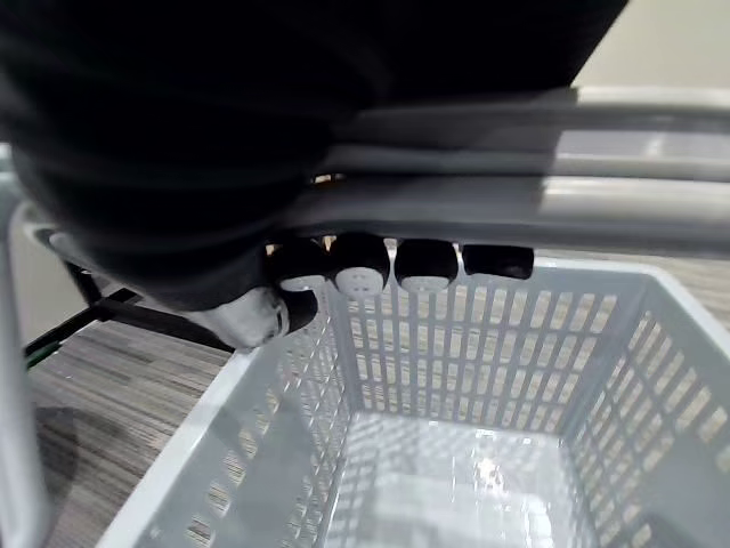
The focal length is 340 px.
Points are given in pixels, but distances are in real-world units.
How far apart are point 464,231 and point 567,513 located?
351mm

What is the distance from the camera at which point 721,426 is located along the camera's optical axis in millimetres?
173

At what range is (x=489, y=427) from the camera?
0.36 m

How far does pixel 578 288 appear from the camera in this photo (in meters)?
0.25

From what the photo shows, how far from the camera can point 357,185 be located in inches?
3.07

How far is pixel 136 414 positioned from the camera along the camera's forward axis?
2.194ft

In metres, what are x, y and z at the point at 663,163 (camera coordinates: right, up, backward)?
(0.054, 0.022, -0.060)

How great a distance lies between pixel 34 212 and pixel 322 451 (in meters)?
0.28

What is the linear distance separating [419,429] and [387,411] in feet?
0.13

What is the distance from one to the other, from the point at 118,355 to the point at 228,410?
31.46 inches

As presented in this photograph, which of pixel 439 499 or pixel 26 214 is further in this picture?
pixel 439 499

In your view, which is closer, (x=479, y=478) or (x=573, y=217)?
(x=573, y=217)

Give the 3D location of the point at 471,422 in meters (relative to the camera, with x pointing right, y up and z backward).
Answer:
(0.122, -0.145, -0.367)

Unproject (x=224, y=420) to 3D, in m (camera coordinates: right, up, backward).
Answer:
(-0.062, -0.063, -0.162)

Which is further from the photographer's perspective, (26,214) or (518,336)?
(518,336)

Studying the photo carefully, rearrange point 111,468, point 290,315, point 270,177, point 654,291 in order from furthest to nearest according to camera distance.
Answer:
1. point 111,468
2. point 654,291
3. point 290,315
4. point 270,177

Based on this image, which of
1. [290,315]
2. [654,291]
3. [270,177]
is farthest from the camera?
[654,291]

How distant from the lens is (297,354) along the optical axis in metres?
0.25

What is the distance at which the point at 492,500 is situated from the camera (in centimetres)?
31.7

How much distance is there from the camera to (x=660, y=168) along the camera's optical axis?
2.40 inches

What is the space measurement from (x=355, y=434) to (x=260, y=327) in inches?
12.31

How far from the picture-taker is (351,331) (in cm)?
32.6

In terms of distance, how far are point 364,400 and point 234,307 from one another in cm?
32.4
